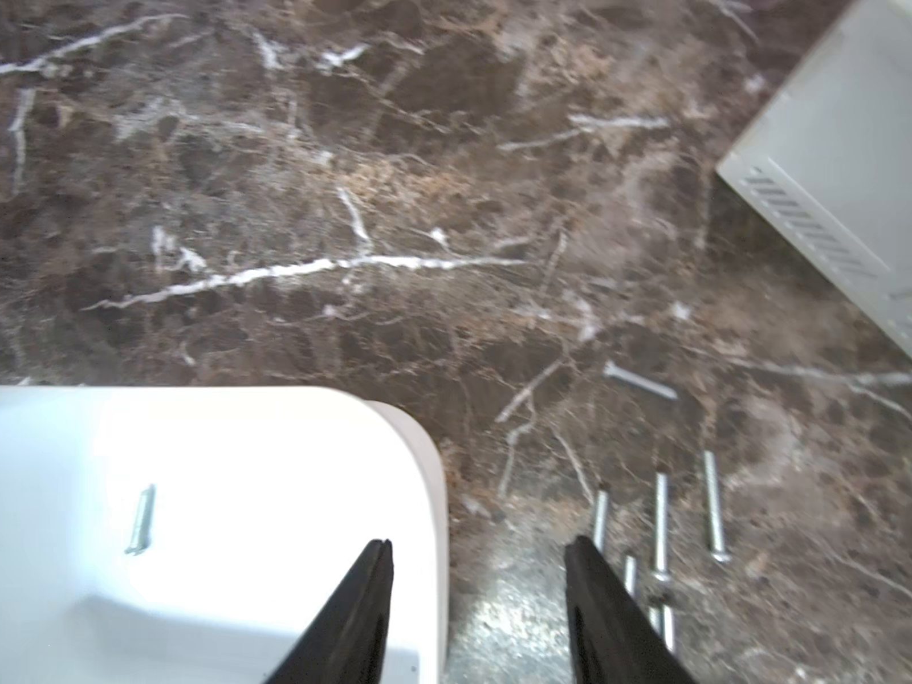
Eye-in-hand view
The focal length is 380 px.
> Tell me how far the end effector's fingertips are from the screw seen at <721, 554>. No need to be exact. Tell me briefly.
0.13 meters from the fingertips.
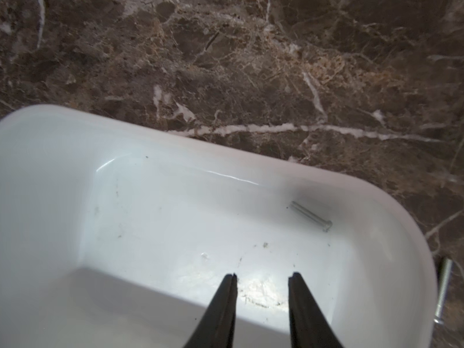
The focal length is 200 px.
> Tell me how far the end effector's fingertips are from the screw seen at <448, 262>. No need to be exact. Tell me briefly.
0.14 meters from the fingertips.
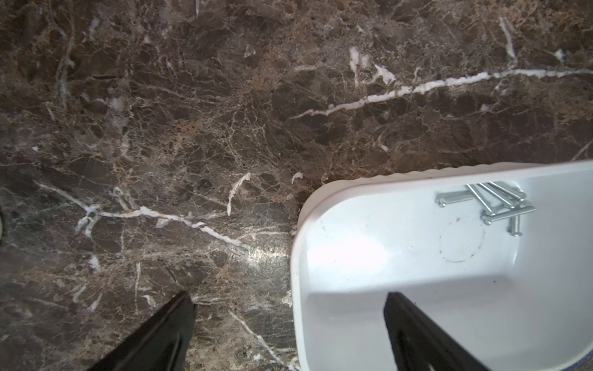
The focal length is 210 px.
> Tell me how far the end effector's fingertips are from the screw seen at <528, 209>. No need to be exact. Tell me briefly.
0.25 meters from the fingertips.
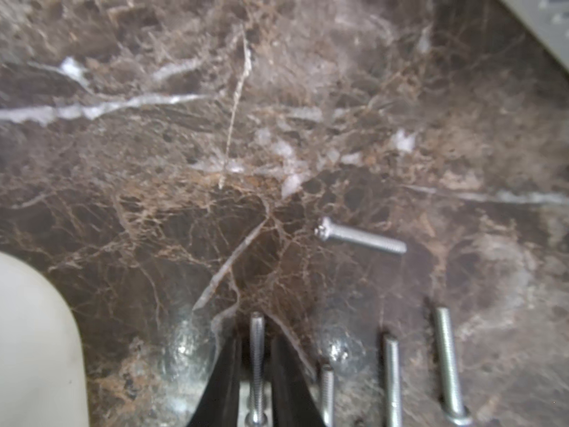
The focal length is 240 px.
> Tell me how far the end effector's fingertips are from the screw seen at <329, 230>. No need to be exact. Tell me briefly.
0.05 meters from the fingertips.
